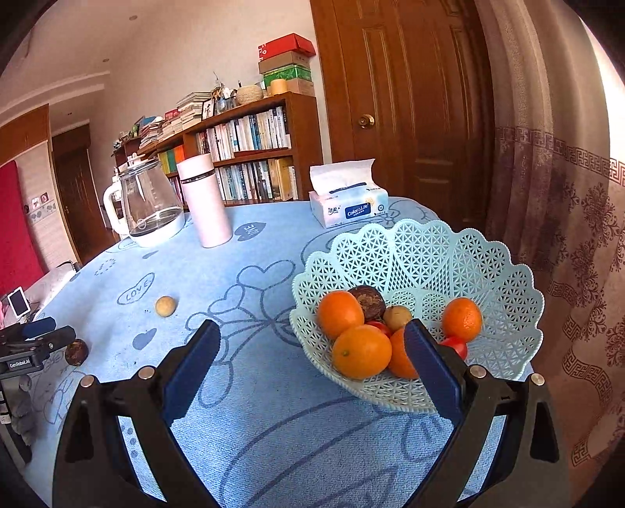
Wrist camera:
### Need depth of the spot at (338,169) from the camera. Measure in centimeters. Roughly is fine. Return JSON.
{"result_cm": 40}

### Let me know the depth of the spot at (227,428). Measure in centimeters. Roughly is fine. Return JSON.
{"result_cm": 14}

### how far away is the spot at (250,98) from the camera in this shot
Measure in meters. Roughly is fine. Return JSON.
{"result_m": 0.95}

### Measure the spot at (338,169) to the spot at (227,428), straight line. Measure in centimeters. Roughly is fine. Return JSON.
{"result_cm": 40}

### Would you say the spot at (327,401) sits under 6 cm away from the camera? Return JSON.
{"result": false}

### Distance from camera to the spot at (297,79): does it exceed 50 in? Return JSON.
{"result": false}

